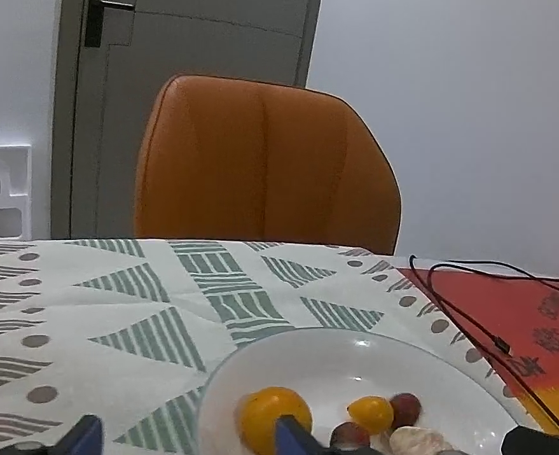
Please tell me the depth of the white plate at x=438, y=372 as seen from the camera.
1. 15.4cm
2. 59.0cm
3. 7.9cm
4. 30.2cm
4
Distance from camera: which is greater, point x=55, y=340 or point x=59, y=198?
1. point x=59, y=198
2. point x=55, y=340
1
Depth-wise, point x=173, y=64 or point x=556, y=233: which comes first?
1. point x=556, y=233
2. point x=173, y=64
1
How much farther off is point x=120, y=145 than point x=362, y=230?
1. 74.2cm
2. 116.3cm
1
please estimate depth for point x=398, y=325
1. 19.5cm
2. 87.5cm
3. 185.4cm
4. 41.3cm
4
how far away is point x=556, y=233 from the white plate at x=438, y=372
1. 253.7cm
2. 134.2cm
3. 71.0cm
3
